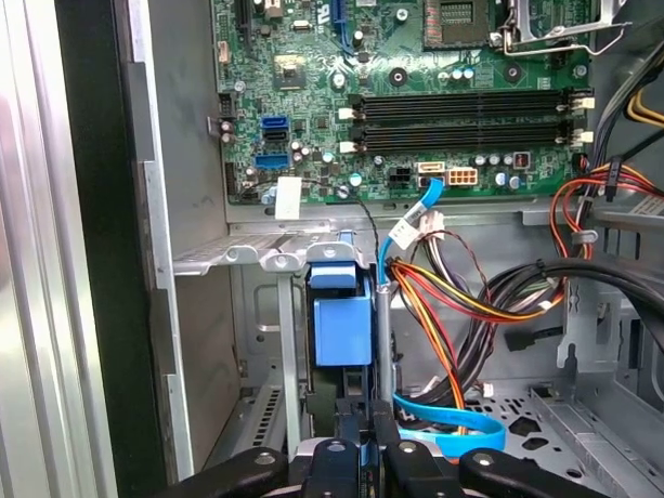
[request] What's the z-distance of the surface at (302, 132) from the camera? In centimeters, please. Just the number.
[reply] 29.3
[request] Tell me which of the surface at (295, 346) and the surface at (545, 438) is more distant from the lens.
[reply] surface at (545, 438)
[request] In terms of depth, which comes first from the camera: the surface at (493, 118) or the surface at (619, 217)?
[reply] surface at (619, 217)
[request] the depth at the surface at (638, 295)? In centimeters, please. Just the number.
[reply] 21.6
[request] Estimate depth: the surface at (477, 47). In centimeters, please. Just the number.
[reply] 28.1
